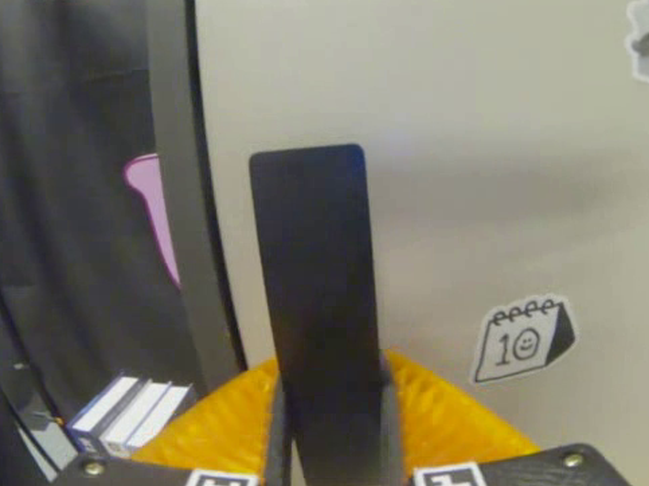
If you measured straight from point (636, 371) to point (569, 296) with a ruler, what would you get?
1. 28mm 2. 129mm 3. 47mm 4. 78mm
Answer: 4
If you measured straight from point (315, 410) to point (97, 156) with a ruler, what would you get?
1. 2908mm 2. 659mm 3. 314mm 4. 1384mm
Answer: 2
If you measured straight from point (85, 442) to point (550, 66) with a ruler, what would you get?
1. 277mm 2. 566mm 3. 136mm
Answer: 2
which one is more distant point (636, 371) or point (315, 410)
1. point (636, 371) 2. point (315, 410)
Answer: 1
